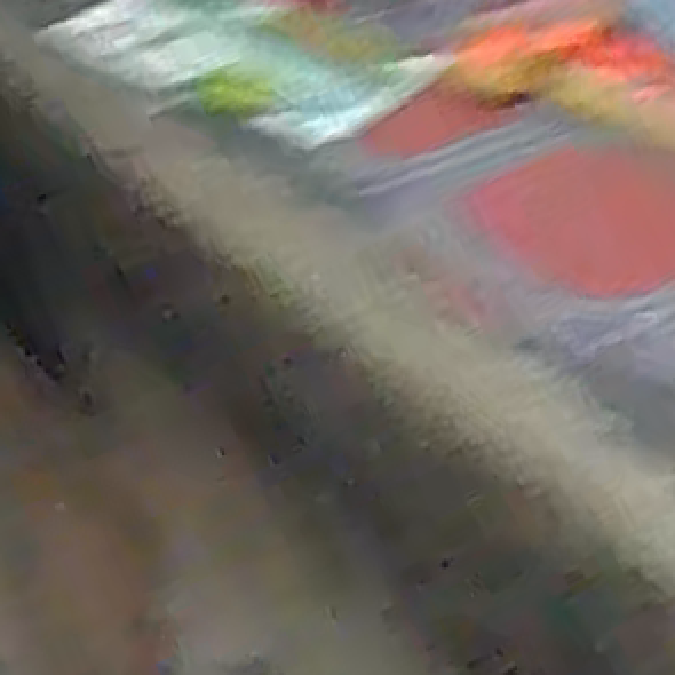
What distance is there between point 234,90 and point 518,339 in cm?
27.7

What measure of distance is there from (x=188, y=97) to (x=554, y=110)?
21.2cm

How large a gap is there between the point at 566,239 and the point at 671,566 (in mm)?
219

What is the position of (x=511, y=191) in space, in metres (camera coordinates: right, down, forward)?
(0.094, -0.079, 0.770)

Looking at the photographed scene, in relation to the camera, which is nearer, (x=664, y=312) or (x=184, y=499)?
(x=664, y=312)

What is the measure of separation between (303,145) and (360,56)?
5.62 inches

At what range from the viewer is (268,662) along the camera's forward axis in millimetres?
1006

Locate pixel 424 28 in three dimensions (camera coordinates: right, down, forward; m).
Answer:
(0.056, -0.195, 0.922)

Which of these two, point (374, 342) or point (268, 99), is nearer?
point (374, 342)

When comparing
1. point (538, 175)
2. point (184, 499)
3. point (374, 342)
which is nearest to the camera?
point (374, 342)

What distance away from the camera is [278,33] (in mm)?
918

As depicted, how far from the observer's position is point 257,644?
1.021m

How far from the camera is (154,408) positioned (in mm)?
1051

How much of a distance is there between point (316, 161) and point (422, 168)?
56 millimetres

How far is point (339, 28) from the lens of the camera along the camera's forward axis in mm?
927

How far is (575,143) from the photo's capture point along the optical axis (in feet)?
2.627

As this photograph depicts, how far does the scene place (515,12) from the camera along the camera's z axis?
921mm

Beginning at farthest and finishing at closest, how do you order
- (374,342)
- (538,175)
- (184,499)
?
(184,499) → (538,175) → (374,342)

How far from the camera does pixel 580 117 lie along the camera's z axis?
81.3 cm

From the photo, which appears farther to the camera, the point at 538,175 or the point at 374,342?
the point at 538,175

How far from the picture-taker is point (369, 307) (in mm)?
684

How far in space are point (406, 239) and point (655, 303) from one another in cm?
12.8

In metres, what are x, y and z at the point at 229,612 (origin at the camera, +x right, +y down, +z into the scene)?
(-0.078, 0.200, 1.035)
